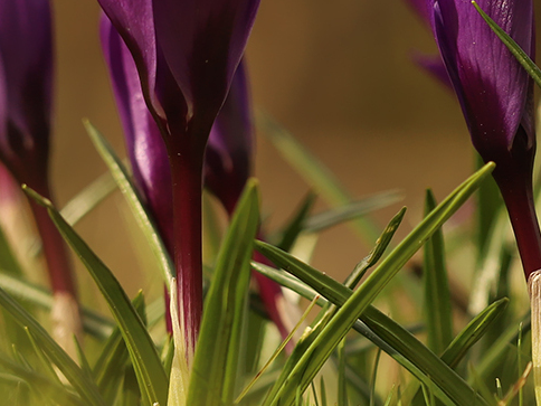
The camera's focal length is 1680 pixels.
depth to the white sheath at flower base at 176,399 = 22 cm
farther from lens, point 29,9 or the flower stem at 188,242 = Point 29,9
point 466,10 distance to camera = 23 cm
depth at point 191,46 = 22 cm
